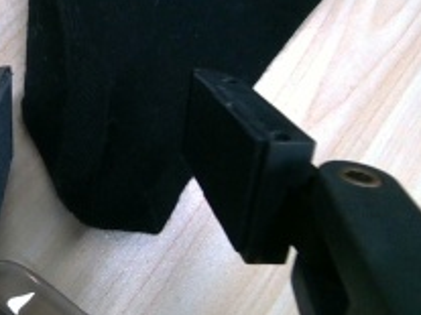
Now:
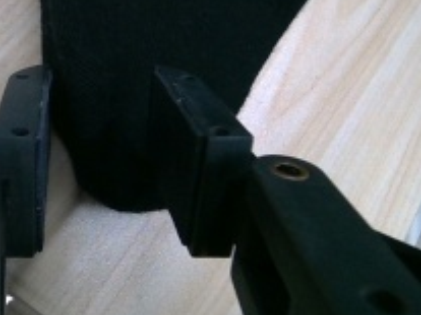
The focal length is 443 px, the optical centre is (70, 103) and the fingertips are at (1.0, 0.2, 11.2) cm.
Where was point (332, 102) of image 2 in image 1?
[367, 111]
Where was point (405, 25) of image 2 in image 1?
out of view
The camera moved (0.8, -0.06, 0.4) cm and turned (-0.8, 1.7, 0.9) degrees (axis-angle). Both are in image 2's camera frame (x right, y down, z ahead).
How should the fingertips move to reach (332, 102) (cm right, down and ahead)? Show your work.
Same point in image 1: (367, 111)
Lens distortion: small
Without the rotation = (367, 111) rotated by (0.8, -1.7, -0.9) degrees = (348, 100)
Disparity in x = 348 − 332 = 16 px
Pixels from centre = 348 − 70 = 278 px
Depth = (focal length × move right − pixels from centre × move ahead) / disparity = (443 × 0.8 − 278 × 0.4) / 16 = (354.4 − 111.2) / 16 = 243.2 / 16 = 15.2 cm
Right of the camera = (x − centre x) × depth / focal length = (332 − 70) × 15.2 / 443 = 9.0 cm
Down from the camera = (y − centre y) × depth / focal length = (102 − 103) × 15.2 / 443 = 0.0 cm
Offset = (right, down, depth) − fingertips = (9.0, 0.0, 15.2) − (1.0, 0.2, 11.2) = (8.0, -0.2, 4.0) cm
Between the fingers? no
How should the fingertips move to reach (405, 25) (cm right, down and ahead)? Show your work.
Same point in image 1: out of view, so can't triangulate
Depth ≈ 16.4 cm
Right of the camera = (x − centre x) × depth / focal length = (405 − 70) × 16.4 / 443 = 12.4 cm
Down from the camera = (y − centre y) × depth / focal length = (25 − 103) × 16.4 / 443 = -2.9 cm
Offset = (right, down, depth) − fingertips = (12.4, -2.9, 16.4) − (1.0, 0.2, 11.2) = (11.4, -3.1, 5.2) cm
Between the fingers? no
